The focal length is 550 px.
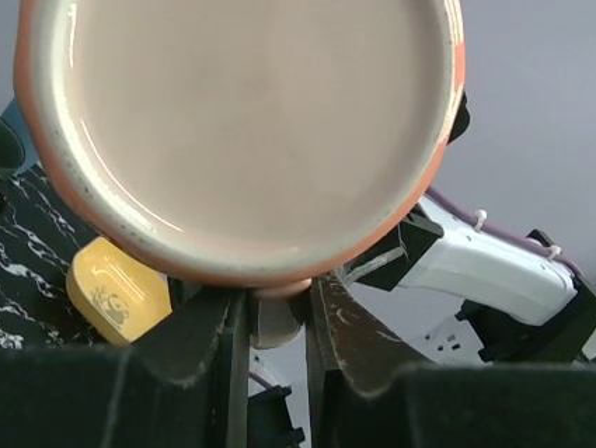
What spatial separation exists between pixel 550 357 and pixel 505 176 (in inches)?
14.20

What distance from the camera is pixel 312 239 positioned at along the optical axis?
0.327 feet

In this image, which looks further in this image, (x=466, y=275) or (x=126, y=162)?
(x=466, y=275)

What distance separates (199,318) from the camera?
0.096 meters

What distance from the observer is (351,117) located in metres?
0.090

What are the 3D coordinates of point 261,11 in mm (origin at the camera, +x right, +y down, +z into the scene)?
(-6, -32, 81)

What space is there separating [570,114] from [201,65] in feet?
2.555

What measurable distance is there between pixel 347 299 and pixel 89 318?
557 millimetres

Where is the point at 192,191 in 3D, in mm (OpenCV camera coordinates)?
(-18, -5, 92)

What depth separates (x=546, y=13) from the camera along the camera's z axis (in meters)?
0.703

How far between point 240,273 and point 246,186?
18 millimetres

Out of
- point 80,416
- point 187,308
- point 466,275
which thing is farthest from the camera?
point 466,275

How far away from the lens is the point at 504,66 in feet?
2.393

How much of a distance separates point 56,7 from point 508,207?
31.29 inches

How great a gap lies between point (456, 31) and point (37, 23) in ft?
0.217

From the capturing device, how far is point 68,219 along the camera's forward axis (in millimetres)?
708

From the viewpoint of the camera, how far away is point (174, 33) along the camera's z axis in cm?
8.1

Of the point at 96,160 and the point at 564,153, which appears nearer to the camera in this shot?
the point at 96,160

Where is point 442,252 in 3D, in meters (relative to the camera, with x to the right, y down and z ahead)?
(0.100, 0.019, 0.384)

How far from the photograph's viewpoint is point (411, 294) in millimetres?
850

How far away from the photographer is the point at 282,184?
0.093m

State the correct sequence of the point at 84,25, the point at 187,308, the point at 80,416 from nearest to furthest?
the point at 80,416 < the point at 84,25 < the point at 187,308

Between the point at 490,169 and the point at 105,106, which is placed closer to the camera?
the point at 105,106
